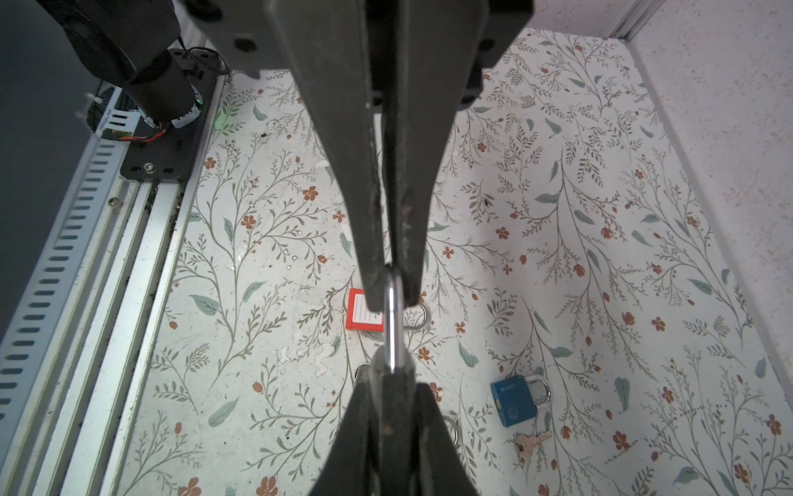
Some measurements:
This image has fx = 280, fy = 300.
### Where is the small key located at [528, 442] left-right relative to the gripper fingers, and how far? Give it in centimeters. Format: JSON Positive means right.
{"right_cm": 13.7}

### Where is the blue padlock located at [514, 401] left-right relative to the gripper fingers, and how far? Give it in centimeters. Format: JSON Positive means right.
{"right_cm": 12.3}

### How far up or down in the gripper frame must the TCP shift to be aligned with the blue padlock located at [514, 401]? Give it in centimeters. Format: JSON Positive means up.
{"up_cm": -17.3}

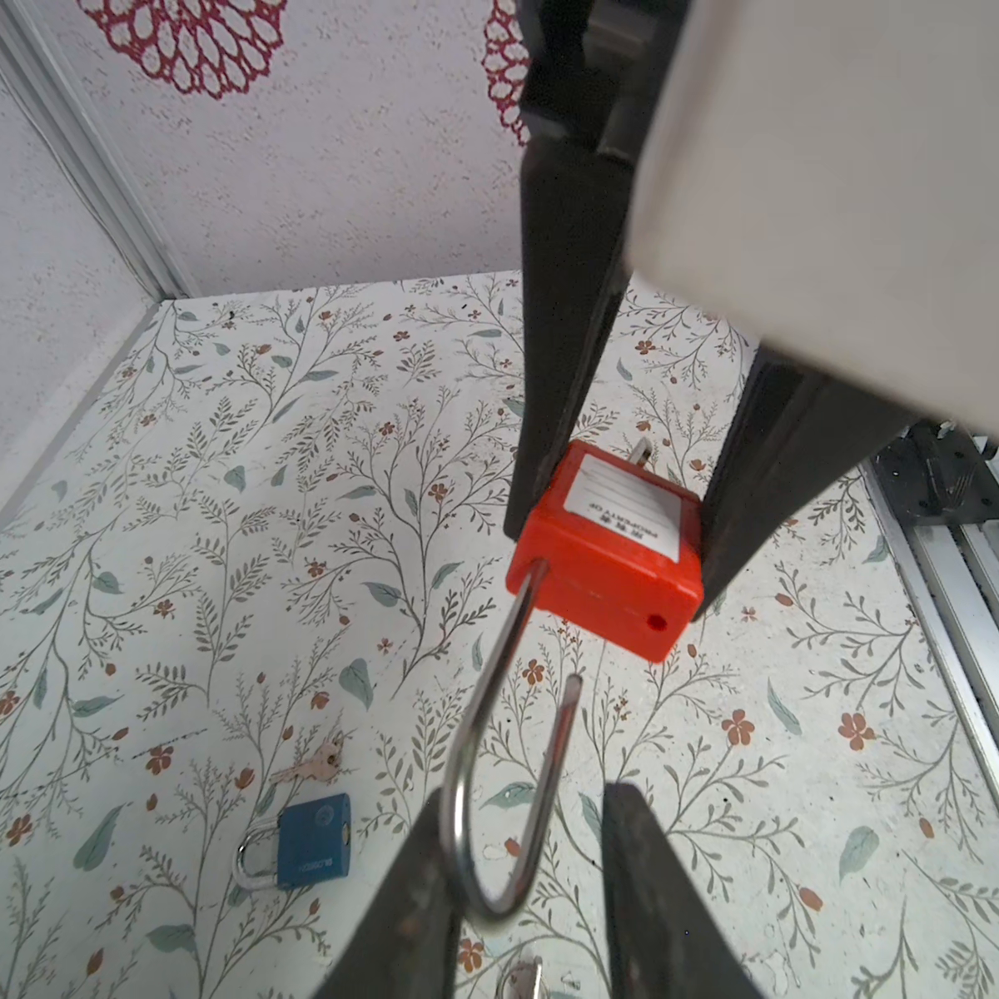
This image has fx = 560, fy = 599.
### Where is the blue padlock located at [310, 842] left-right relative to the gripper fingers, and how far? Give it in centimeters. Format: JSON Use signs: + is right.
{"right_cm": -11.5}

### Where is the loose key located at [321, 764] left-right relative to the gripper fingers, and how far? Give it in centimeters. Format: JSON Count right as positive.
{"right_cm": -12.2}

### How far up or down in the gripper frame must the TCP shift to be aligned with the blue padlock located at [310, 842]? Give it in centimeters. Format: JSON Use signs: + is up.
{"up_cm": -19.9}

